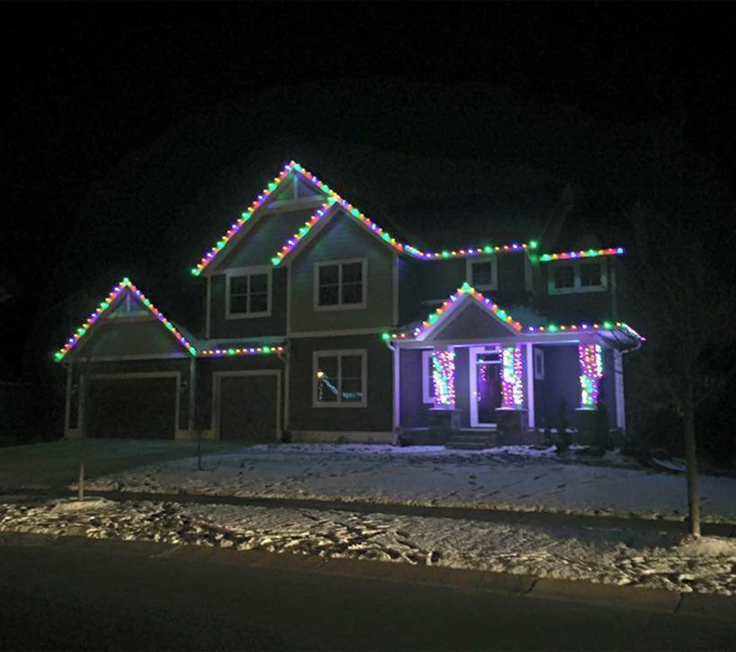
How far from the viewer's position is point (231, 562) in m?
7.68

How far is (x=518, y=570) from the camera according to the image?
6953 millimetres

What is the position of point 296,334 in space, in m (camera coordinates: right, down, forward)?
(-2.19, 0.26, 21.67)

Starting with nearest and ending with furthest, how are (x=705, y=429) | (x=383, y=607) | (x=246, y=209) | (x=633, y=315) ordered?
1. (x=383, y=607)
2. (x=633, y=315)
3. (x=705, y=429)
4. (x=246, y=209)

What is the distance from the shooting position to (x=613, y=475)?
12.8 metres

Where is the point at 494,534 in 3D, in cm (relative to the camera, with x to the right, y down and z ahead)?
(149, 245, 835)

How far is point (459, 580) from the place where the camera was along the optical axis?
22.2ft

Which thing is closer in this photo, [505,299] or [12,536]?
[12,536]

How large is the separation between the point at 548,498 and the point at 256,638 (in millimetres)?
6364

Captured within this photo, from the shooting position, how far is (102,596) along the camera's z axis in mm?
6336

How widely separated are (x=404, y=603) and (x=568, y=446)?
11.3 m

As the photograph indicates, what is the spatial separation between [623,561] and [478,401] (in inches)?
506

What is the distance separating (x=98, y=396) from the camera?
44.3 ft

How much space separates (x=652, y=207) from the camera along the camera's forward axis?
38.8 ft

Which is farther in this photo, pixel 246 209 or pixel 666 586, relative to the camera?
pixel 246 209

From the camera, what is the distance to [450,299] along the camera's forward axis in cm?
1895

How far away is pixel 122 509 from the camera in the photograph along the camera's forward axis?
10.6 metres

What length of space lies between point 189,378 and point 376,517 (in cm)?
1446

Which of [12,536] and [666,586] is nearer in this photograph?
[666,586]

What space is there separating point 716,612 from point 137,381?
20.8 metres

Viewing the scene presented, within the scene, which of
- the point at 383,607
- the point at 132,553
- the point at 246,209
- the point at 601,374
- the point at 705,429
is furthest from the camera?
the point at 246,209

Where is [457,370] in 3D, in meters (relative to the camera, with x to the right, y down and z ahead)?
(2.54, 1.27, 20.09)

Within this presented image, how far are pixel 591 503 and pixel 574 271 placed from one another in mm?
11511
